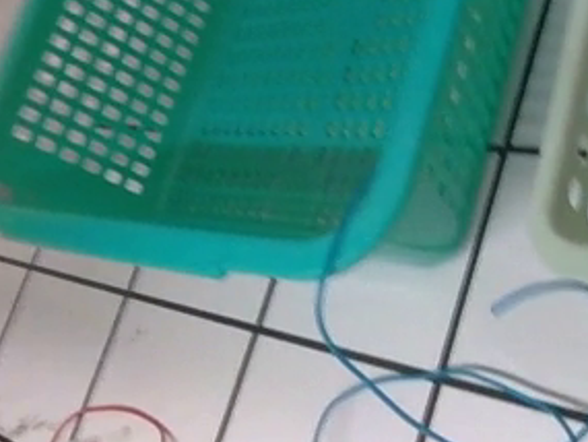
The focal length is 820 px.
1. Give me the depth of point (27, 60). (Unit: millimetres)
416
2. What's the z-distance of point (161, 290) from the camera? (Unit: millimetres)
436
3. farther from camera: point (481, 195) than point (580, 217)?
Yes
